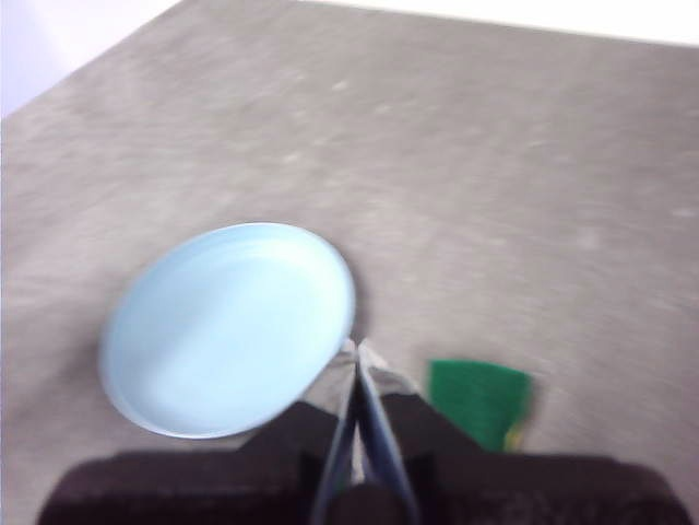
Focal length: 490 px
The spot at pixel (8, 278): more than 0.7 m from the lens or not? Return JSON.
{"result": false}
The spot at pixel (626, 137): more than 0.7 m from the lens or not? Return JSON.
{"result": false}
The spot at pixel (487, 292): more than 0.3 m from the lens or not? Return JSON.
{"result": true}
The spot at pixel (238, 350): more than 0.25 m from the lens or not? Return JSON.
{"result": true}
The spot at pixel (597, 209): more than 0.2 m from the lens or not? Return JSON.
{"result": true}
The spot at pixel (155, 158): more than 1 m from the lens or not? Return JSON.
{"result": false}
